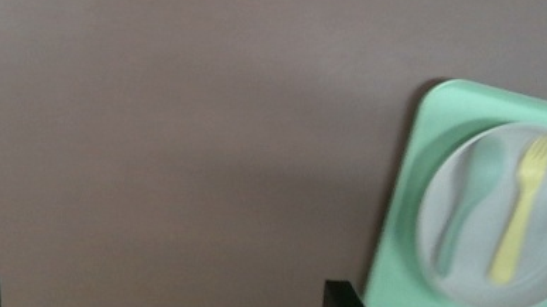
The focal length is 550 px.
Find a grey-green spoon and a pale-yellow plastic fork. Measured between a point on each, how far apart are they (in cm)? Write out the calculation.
Grey-green spoon: at (485, 167), depth ≈ 53.9 cm
Pale-yellow plastic fork: at (536, 160), depth ≈ 54.3 cm
Offset across the image ≈ 5.4 cm
Depth offset = 54.3 − 53.9 = 0.4 cm
Distance = √(offset across the image² + depth offset²) = √(5.4² + 0.4²) = 5.4 cm
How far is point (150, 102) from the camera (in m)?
0.497
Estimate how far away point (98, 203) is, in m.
0.500
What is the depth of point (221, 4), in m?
0.497
